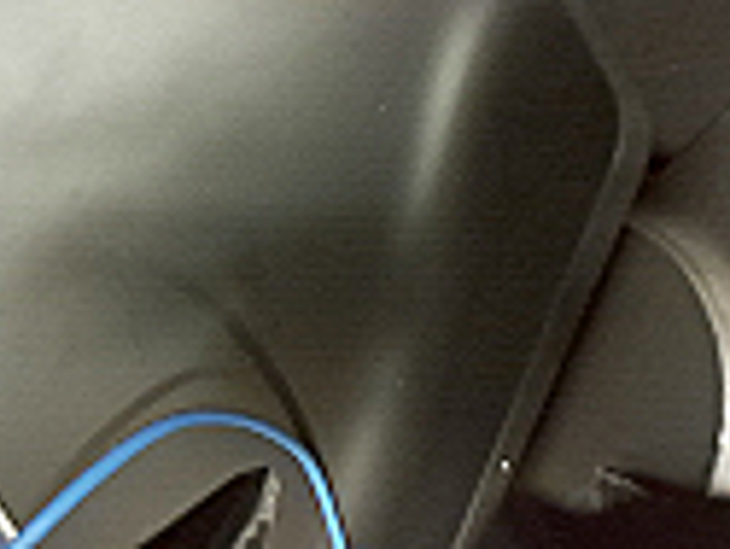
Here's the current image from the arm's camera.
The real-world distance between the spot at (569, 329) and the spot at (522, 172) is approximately 0.045 meters.
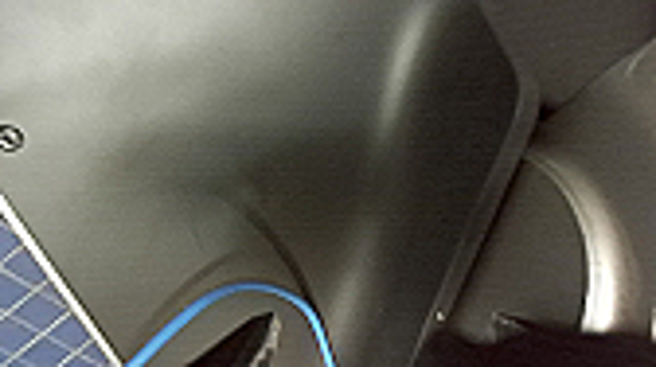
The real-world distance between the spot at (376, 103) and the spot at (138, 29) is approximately 0.097 meters.
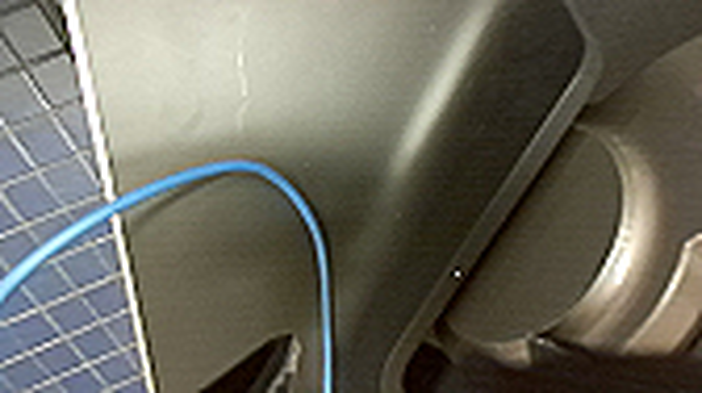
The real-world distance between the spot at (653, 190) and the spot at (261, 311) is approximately 0.160 meters.
